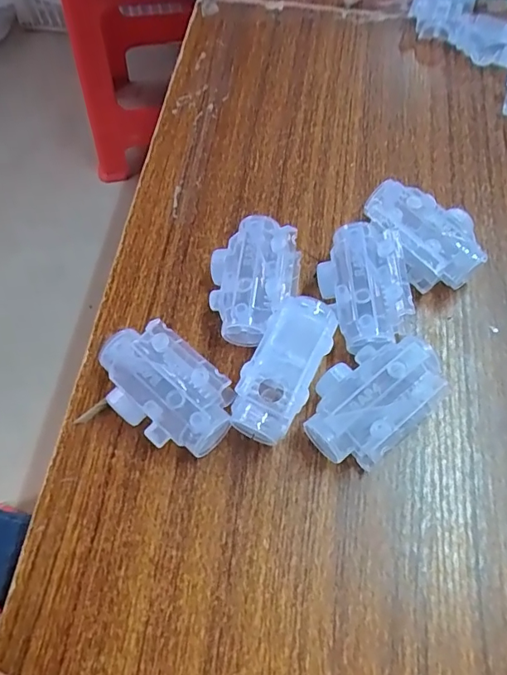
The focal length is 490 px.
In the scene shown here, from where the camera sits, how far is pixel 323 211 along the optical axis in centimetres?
29.9

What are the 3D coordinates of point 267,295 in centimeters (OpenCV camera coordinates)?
(0.7, -2.1, 24.2)

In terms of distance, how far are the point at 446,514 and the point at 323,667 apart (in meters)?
0.085

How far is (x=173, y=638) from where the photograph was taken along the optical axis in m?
0.207

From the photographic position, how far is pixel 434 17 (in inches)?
13.96

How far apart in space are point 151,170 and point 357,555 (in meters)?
0.248

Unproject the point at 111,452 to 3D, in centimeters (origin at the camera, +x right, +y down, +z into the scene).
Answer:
(-7.0, 5.7, 24.0)

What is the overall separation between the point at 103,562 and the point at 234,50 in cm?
34.2

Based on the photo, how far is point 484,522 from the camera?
8.86 inches

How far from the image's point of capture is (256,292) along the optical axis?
0.243 meters

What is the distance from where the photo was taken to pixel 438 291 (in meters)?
0.274

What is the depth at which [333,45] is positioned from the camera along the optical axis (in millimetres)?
359

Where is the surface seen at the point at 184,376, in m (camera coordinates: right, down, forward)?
(-0.032, 0.018, 0.226)

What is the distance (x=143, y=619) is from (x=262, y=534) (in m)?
0.061

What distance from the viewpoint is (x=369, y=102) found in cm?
33.5

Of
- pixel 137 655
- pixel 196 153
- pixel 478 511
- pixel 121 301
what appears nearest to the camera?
pixel 137 655

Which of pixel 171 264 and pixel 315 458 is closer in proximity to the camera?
pixel 315 458

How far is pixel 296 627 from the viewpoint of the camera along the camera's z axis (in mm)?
209

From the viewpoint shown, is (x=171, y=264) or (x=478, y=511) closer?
(x=478, y=511)

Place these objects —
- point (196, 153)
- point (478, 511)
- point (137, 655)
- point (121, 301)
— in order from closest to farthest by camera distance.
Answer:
point (137, 655) < point (478, 511) < point (121, 301) < point (196, 153)

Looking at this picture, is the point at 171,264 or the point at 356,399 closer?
the point at 356,399

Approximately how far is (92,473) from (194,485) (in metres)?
0.050

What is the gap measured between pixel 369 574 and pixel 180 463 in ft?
0.328
